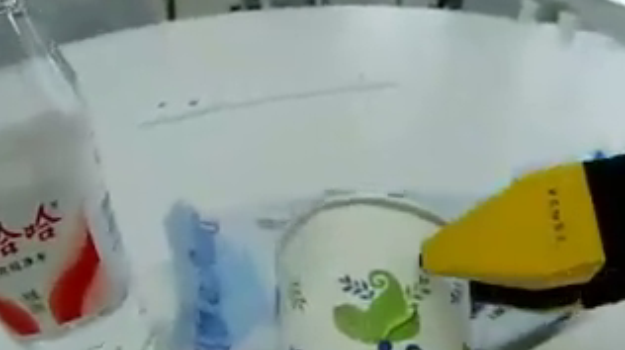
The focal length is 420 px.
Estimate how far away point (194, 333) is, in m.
0.16
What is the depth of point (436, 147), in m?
0.36
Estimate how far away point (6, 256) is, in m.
0.08
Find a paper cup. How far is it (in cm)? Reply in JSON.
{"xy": [374, 331], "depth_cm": 9.8}
